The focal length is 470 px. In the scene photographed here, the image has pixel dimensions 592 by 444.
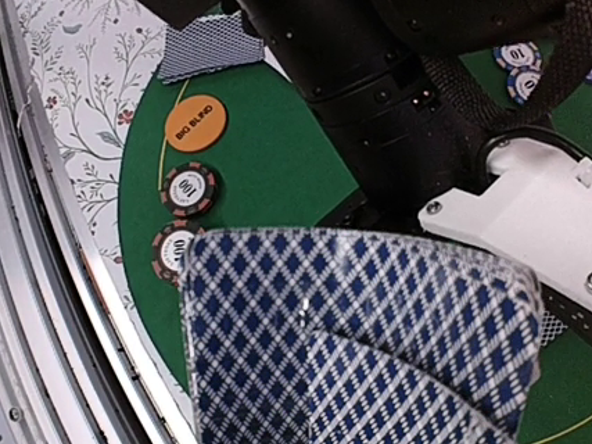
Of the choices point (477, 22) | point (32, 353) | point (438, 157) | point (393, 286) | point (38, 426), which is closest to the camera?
point (393, 286)

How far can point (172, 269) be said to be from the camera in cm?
28.2

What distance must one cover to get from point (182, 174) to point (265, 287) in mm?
268

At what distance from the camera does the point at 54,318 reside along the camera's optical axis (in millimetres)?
318

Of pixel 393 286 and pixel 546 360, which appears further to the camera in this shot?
pixel 546 360

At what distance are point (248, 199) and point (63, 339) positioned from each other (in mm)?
172

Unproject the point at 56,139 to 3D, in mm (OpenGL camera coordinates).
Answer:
(-209, 72, -372)

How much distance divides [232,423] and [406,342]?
3.0cm

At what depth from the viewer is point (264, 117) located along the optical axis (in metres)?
0.34

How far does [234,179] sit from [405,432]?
279 millimetres

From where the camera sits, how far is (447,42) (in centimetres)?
11.6

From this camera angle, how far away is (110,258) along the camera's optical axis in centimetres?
32.5

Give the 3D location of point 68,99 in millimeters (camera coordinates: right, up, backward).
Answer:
(-207, 111, -386)

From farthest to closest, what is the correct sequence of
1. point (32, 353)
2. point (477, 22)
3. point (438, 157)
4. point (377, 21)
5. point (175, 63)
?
1. point (175, 63)
2. point (32, 353)
3. point (438, 157)
4. point (377, 21)
5. point (477, 22)

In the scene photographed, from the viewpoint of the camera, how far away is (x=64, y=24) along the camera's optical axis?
1.396 ft

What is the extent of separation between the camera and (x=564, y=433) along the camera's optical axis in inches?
9.35

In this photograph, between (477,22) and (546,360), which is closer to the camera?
(477,22)

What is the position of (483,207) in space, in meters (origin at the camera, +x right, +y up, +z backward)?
(0.063, 0.005, -0.151)

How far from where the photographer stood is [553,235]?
13.3 centimetres

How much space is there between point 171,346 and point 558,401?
24.9 centimetres

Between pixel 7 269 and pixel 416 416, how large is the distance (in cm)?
37.5

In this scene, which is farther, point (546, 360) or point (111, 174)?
point (111, 174)

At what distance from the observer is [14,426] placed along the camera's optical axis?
291mm
